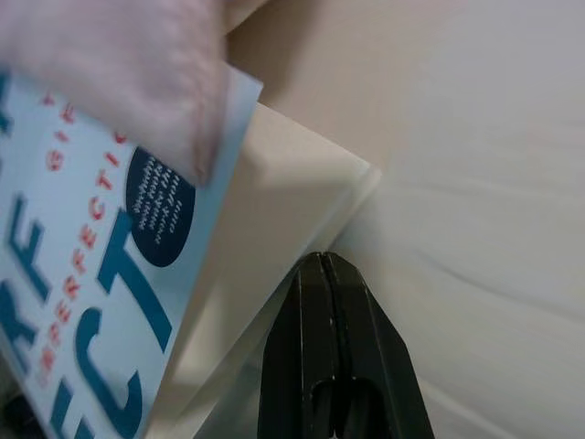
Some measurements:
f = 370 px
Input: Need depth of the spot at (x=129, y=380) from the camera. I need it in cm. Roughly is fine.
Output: 11
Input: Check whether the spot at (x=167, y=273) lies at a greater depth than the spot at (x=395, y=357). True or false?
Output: True.
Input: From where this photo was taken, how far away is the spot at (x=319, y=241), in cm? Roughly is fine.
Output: 10
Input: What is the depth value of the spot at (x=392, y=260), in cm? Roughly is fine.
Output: 10
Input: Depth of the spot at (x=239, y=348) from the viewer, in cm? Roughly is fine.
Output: 11
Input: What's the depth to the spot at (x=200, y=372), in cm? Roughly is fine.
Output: 11
